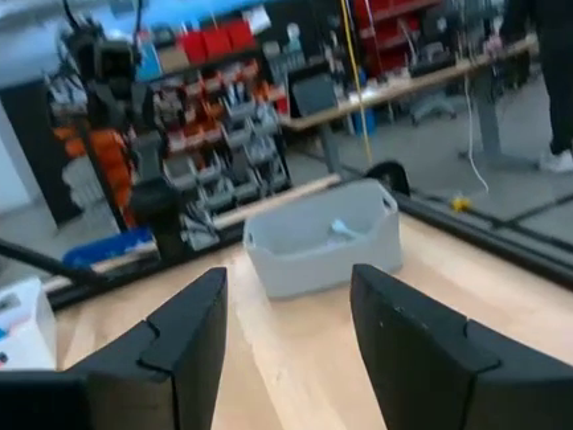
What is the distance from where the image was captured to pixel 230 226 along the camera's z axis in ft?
2.613

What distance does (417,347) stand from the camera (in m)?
0.075

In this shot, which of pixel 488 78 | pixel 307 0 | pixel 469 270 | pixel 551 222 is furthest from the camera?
pixel 307 0

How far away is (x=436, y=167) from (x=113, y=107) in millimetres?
3070

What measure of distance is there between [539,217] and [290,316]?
213.8cm

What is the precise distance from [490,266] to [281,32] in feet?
13.872

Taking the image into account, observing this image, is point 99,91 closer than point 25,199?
Yes

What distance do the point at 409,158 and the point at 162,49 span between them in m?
2.261

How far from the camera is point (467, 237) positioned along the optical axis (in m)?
0.558

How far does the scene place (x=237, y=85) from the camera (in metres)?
2.242

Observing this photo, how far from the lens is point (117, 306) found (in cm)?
65.8

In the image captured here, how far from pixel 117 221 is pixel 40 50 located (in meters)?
2.883

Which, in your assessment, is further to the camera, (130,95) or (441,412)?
(130,95)

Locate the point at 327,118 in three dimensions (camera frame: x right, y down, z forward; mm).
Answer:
(212, -515, 2308)

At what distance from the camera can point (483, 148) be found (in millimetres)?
3146

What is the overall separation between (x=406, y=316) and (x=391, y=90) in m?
2.541

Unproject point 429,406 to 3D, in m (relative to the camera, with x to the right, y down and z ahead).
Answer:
(0.023, 0.031, 0.072)

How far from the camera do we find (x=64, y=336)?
24.06 inches

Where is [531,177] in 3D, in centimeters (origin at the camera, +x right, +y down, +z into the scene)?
(144.4, -22.1, 267.3)

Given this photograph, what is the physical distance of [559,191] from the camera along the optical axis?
2434 millimetres

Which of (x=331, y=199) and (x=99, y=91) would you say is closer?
(x=99, y=91)

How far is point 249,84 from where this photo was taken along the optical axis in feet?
7.407

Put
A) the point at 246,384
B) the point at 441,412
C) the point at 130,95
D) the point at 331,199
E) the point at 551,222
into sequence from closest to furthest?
the point at 441,412 → the point at 246,384 → the point at 130,95 → the point at 331,199 → the point at 551,222
